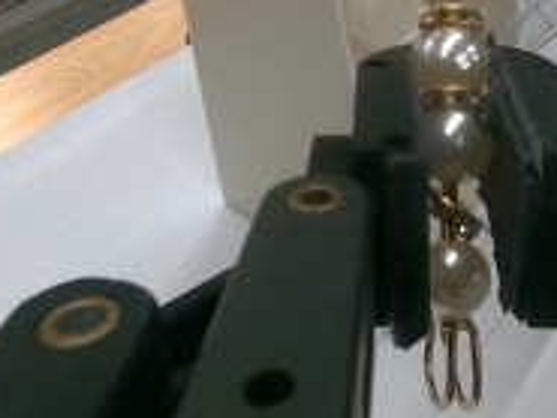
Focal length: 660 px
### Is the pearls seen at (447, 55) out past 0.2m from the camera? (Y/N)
N

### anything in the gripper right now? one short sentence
The gripper is holding a gold-coloured metal piece with pearl-like beads.

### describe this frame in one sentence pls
A close-up shows dark gripper linkages and jaws around a gold-coloured, pearl-beaded item, with a white surface, a pale box-like object and a strip of wood behind.

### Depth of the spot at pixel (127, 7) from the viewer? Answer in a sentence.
The camera's distance to the spot at pixel (127, 7) comes out to 1.851m.

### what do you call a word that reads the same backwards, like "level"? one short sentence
It's called a palindrome.

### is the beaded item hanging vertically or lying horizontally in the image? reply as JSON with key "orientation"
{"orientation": "vertical"}

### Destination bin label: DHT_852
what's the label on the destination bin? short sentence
The destination bin label is DHT_852.

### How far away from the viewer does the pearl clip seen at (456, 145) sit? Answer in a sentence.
The pearl clip seen at (456, 145) has a depth from the camera of 0.104m.

